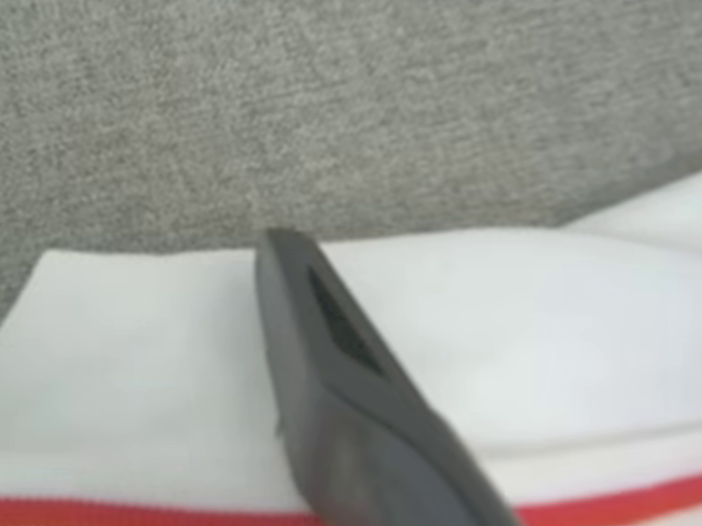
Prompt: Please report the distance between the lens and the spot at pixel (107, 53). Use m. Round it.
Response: 0.13 m

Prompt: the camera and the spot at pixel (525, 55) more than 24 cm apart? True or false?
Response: false

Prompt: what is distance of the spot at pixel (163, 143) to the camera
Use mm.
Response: 126 mm

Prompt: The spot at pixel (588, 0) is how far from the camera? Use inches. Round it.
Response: 6 in

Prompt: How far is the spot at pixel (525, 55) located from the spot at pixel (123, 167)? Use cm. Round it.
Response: 6 cm

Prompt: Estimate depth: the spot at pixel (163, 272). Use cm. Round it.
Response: 12 cm

